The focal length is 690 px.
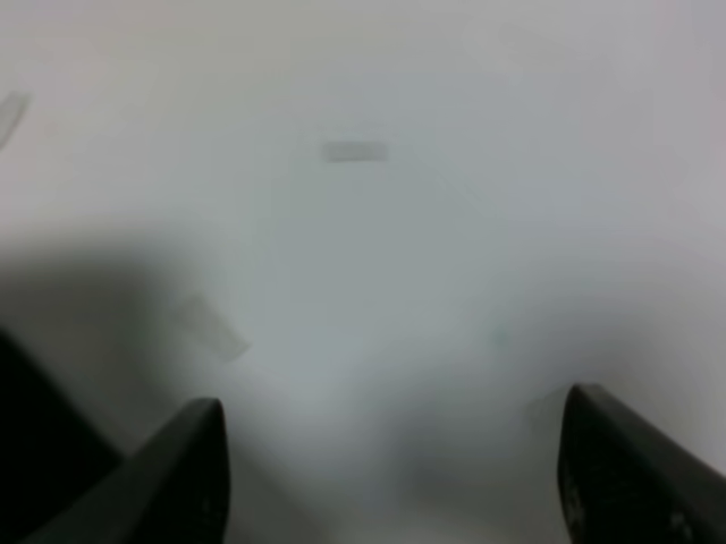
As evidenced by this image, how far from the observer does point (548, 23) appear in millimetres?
320

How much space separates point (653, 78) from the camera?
319mm

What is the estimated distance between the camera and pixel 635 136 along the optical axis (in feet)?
1.01

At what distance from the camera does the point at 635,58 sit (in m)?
0.32

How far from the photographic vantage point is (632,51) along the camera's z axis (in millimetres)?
322
